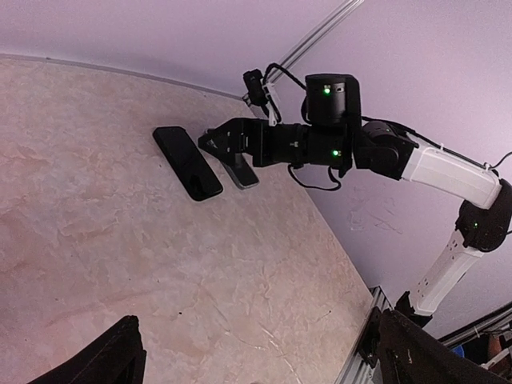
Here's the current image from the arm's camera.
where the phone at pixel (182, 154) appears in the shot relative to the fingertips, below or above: above
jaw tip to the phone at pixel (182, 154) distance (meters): 0.411
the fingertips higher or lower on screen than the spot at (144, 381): higher
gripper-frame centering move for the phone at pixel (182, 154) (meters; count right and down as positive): [-0.127, 0.059]
